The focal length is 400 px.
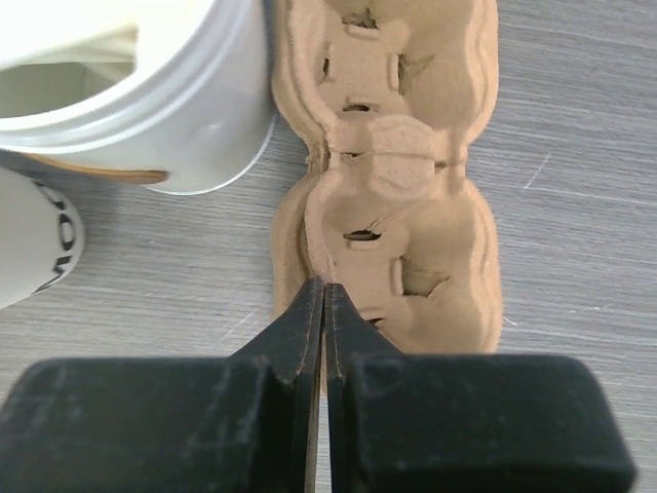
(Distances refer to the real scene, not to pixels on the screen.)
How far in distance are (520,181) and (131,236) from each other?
9.32 inches

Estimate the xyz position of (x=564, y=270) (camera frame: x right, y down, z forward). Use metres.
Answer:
(0.149, 0.016, 0.254)

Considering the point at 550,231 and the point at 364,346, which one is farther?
the point at 550,231

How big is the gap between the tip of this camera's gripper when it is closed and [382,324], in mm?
44

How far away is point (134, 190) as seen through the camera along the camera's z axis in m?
0.230

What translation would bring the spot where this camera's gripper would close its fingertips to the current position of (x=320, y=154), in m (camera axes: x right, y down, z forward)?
(-0.001, -0.055, 0.015)

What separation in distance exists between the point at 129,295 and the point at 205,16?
0.190 meters

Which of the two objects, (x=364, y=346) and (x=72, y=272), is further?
(x=72, y=272)

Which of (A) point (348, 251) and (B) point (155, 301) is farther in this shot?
(B) point (155, 301)

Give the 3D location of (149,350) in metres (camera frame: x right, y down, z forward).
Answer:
(-0.106, 0.061, 0.234)

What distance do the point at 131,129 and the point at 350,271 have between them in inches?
4.13

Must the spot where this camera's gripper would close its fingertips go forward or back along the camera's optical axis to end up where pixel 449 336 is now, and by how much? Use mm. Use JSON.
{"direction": "forward", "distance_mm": 27}

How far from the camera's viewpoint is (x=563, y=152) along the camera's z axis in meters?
0.251

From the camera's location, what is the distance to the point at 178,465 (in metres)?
0.029

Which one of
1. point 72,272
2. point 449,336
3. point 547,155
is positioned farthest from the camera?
point 547,155

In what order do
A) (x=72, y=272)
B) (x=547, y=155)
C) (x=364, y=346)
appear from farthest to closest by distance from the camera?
(x=547, y=155)
(x=72, y=272)
(x=364, y=346)

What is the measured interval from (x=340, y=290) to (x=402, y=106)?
108 millimetres

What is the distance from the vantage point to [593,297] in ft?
0.843

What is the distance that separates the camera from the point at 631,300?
10.22 inches

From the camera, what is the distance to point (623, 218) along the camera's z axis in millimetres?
257

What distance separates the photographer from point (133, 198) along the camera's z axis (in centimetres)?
23.0

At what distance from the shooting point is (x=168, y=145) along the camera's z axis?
0.407 ft

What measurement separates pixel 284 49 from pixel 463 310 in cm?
12.9

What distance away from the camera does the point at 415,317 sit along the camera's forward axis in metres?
0.183

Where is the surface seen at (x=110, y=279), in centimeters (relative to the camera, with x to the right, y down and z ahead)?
(-12.7, 2.0, 23.0)

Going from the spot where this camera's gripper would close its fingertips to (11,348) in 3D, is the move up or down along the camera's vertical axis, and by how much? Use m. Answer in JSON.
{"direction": "down", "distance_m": 0.041}

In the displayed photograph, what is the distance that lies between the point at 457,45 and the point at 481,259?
0.094 m
